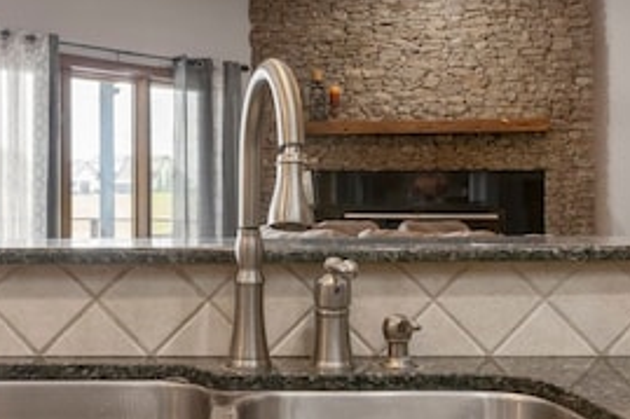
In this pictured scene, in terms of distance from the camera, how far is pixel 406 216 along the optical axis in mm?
6477

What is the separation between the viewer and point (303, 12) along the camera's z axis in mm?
6659

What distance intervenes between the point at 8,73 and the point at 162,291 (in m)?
3.83

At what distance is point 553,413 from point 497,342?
207 millimetres

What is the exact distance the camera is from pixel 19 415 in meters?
1.24

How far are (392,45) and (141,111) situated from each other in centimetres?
197

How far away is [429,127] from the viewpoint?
21.1 feet

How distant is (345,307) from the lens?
50.5 inches

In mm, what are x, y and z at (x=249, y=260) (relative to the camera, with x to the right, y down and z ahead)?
(-97, 75, 1280)

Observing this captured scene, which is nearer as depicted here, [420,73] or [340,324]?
[340,324]

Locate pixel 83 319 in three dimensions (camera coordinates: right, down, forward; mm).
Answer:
(-363, 172, 1349)

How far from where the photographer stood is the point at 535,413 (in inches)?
48.5

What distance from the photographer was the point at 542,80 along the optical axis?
6434mm

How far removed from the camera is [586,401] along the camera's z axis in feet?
3.78

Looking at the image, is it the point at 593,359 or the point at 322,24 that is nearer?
the point at 593,359

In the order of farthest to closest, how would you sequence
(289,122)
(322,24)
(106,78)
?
(322,24), (106,78), (289,122)

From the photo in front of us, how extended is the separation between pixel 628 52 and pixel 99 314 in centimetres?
569

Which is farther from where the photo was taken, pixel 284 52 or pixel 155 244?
pixel 284 52

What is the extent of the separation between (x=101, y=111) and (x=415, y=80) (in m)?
2.37

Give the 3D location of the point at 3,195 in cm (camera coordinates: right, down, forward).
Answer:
(-174, -8, 476)

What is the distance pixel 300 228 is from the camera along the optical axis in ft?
3.85

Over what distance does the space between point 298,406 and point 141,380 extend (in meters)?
0.23

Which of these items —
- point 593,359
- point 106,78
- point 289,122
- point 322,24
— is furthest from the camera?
point 322,24
